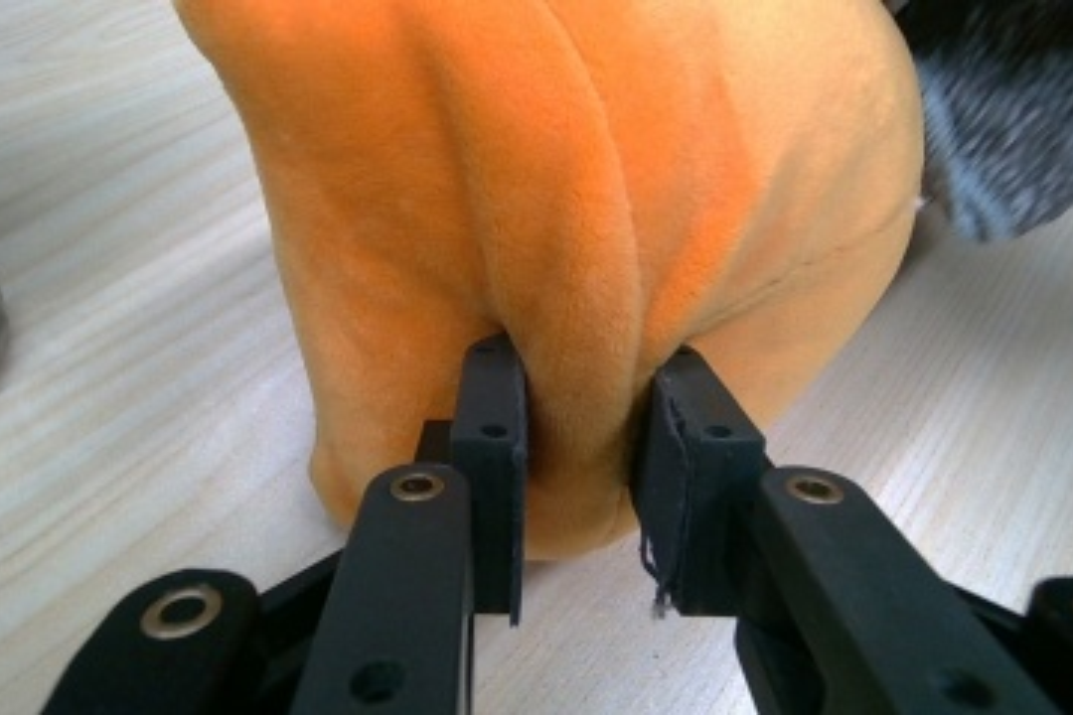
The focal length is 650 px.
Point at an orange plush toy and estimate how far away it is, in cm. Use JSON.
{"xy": [603, 177], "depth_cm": 7.8}
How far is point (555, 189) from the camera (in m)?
0.08
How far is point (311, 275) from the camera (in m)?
0.10
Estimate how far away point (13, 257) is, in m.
0.17
